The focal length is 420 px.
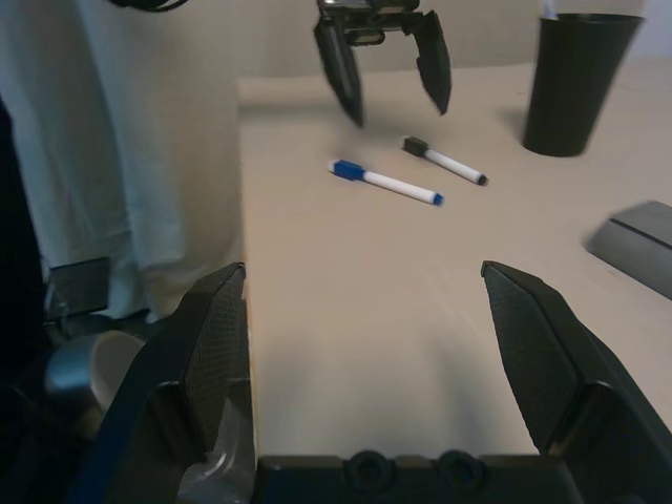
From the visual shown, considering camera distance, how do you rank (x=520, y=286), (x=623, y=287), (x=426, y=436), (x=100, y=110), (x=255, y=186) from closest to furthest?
(x=520, y=286) < (x=426, y=436) < (x=623, y=287) < (x=255, y=186) < (x=100, y=110)

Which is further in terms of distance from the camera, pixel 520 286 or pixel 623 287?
pixel 623 287

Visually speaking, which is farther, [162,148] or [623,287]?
[162,148]

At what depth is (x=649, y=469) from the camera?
66 millimetres

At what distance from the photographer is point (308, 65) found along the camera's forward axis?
108.0cm

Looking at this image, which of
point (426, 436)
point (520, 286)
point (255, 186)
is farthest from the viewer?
point (255, 186)

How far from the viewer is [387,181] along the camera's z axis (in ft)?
1.17

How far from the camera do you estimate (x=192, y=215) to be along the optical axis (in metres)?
1.26

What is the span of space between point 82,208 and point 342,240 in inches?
43.94

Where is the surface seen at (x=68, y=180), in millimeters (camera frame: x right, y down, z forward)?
(-696, -192, 1100)

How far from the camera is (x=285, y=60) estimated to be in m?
1.06

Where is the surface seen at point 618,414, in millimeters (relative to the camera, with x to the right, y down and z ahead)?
(52, 29, 73)

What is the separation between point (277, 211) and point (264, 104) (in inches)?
12.58

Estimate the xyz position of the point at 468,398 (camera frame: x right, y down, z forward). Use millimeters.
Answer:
(64, 67, 188)

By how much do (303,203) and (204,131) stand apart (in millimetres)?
896

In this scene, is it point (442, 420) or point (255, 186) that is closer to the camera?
point (442, 420)

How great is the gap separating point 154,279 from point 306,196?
1148mm

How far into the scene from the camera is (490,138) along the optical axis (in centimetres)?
45.8

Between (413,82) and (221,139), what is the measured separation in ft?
2.12

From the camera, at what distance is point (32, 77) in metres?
0.94

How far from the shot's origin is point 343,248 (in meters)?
0.29

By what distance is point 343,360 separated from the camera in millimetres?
210

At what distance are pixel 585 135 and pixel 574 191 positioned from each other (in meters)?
0.10
